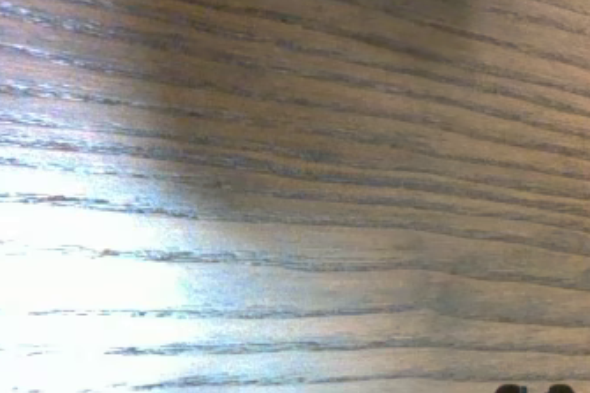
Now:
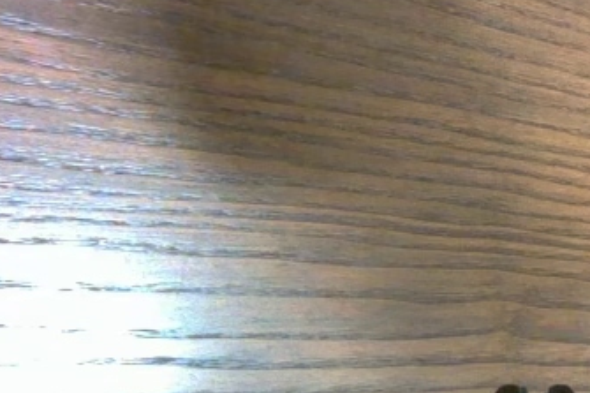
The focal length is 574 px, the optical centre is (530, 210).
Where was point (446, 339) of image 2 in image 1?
[346, 317]
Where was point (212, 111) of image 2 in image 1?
out of view
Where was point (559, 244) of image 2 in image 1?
[502, 198]
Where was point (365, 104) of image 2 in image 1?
out of view
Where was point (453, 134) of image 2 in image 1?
[344, 41]
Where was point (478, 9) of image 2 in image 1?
out of view
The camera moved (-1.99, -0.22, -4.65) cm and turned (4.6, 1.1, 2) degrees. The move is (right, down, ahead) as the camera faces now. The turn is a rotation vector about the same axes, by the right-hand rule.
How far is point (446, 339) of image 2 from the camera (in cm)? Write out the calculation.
Same point in image 1: (346, 317)
Lens distortion: small
Without the rotation = (346, 317) rotated by (-4.6, -1.1, -2) degrees = (335, 373)
Shift in x = 335 - 446 = -111 px
Pixels from centre = 335 - 530 = -195 px
Depth = (focal length * move right - pixels from centre * move ahead) / shift = (574 * (-1.99) - (-195) * (-4.65)) / (-111) = (-1142.26 - 906.75) / (-111) = -2049.01 / (-111) = 18.5 cm
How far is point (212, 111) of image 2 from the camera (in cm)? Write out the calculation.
Same point in image 1: out of view, so can't triangulate
Estimated depth ~ 13.5 cm
